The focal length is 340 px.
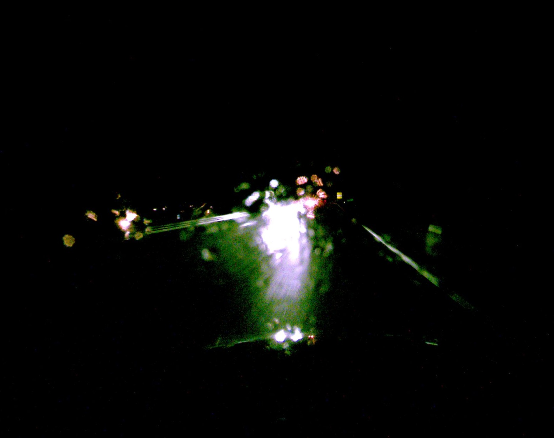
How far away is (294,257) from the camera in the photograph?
934 centimetres

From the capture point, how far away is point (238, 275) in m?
7.29

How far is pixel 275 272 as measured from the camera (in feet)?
24.5

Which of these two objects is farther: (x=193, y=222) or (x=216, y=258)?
(x=193, y=222)

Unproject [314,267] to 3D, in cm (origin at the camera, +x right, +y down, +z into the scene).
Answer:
(85, 108, 786)

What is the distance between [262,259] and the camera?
9.40m

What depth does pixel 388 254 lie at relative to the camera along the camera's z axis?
9199 mm

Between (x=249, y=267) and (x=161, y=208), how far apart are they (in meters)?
5.86

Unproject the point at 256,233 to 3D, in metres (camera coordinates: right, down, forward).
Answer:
(-0.92, 0.68, 16.39)

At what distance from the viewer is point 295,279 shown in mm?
6760

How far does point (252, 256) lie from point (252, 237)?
532 cm

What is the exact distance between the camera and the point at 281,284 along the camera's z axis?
666 centimetres

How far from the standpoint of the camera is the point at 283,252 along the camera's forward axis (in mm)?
10412

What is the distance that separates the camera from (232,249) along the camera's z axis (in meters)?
11.3

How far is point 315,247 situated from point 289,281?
15.1 ft

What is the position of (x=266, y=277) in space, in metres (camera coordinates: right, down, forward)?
(-0.21, 1.16, 7.12)

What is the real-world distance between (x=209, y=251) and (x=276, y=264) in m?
3.29

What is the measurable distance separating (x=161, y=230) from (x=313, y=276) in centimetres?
763

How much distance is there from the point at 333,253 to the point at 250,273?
10.1 ft
